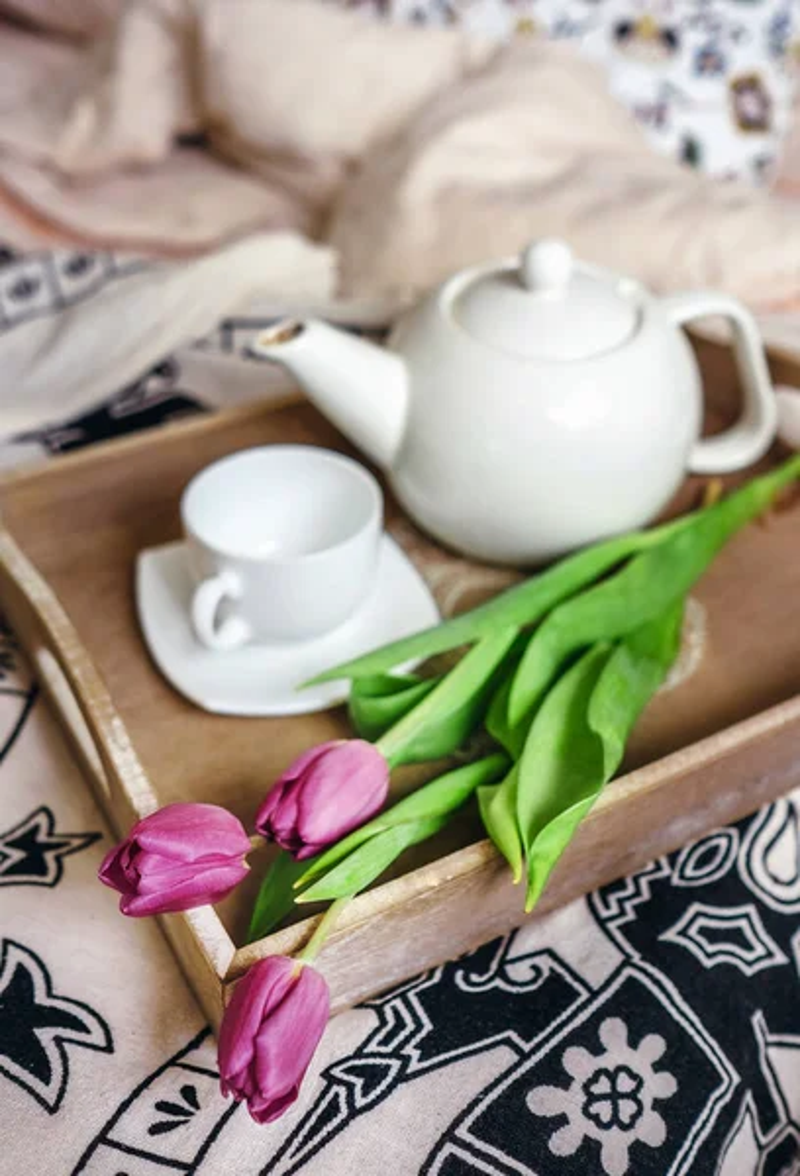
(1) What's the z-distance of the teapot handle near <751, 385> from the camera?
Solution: about 0.779 m
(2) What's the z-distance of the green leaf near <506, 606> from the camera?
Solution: about 0.668 m
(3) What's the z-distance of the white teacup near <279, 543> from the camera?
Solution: about 0.722 m
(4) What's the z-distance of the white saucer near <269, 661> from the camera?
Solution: about 0.682 m
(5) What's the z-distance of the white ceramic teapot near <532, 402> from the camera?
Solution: about 0.684 m
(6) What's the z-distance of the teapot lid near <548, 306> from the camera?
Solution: about 0.693 m
